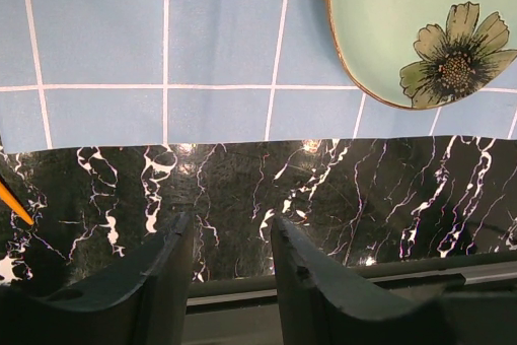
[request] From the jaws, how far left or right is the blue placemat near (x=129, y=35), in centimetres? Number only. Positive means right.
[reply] -7.1
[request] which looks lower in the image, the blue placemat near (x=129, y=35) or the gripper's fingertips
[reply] the gripper's fingertips
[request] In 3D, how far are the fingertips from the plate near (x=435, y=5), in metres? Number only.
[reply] 0.259
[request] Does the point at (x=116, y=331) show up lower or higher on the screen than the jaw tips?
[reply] lower
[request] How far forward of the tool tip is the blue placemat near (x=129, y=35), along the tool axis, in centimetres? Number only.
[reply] 15.5
